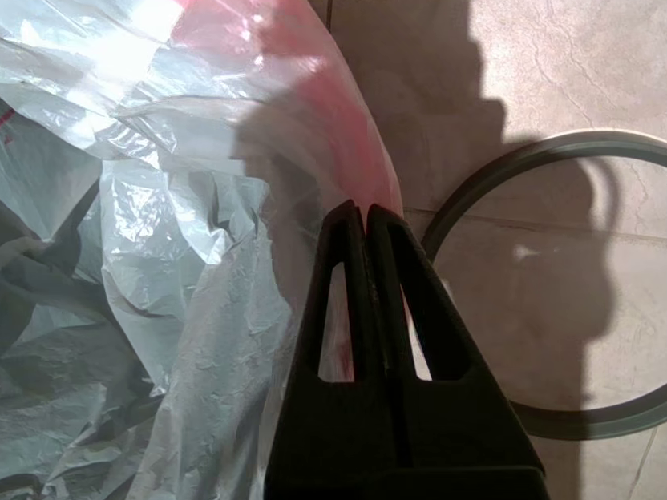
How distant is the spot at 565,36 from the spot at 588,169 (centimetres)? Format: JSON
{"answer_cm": 9.7}
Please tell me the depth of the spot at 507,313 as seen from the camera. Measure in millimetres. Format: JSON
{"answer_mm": 433}
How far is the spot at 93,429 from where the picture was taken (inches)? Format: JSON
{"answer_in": 8.9}
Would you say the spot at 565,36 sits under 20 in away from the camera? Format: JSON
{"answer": true}
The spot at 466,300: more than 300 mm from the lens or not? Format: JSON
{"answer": true}
